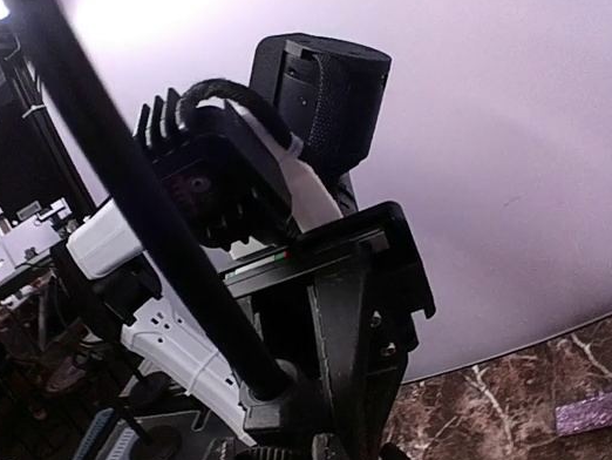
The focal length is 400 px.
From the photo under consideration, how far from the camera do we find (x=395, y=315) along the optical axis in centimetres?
16.2

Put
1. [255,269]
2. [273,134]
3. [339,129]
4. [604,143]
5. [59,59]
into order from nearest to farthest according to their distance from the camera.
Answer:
[59,59]
[273,134]
[255,269]
[339,129]
[604,143]

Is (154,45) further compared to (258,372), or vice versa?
(154,45)

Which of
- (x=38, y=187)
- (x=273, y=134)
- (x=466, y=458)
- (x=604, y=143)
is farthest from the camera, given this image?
(x=38, y=187)

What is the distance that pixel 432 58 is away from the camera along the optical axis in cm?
45.3

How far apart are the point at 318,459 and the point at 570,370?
53.1 centimetres

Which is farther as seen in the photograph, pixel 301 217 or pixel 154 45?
pixel 154 45

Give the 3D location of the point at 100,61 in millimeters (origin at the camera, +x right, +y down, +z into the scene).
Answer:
(-292, -248, 494)

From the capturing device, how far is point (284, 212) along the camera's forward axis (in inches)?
4.93

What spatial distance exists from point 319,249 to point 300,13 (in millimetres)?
402

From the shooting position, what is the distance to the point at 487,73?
44.9 cm

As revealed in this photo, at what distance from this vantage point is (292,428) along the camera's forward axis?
94 mm

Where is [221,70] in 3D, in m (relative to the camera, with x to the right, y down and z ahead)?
(-0.107, -0.207, 0.487)

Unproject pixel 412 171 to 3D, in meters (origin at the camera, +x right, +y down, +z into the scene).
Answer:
(0.139, -0.076, 0.510)

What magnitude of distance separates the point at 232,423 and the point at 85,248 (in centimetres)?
24.2

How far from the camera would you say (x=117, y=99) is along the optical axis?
0.52 meters

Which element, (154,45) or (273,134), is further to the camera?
(154,45)

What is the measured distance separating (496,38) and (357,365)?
0.48m

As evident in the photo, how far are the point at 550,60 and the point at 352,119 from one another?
1.347 ft

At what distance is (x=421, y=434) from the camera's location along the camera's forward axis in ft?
1.55

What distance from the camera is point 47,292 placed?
2.99 m

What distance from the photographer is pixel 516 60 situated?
1.431 feet

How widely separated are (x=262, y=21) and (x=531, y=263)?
495 millimetres
